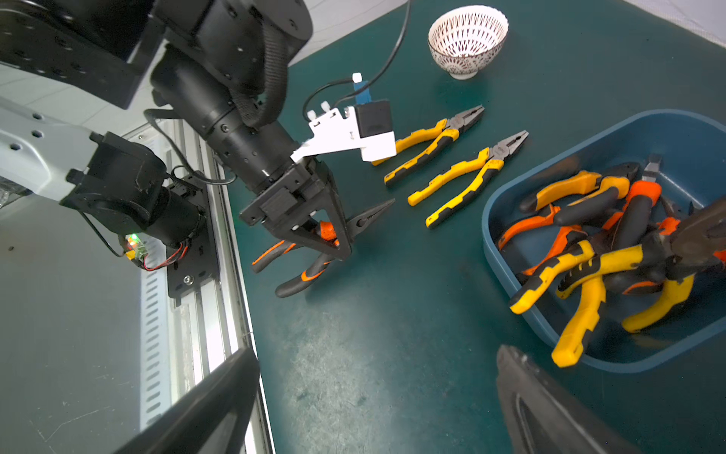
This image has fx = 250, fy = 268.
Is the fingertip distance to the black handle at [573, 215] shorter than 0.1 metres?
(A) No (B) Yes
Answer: (A)
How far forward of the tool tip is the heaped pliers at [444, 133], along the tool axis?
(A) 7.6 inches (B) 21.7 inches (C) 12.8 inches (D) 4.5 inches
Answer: (C)
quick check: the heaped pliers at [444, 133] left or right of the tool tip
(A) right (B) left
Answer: (A)
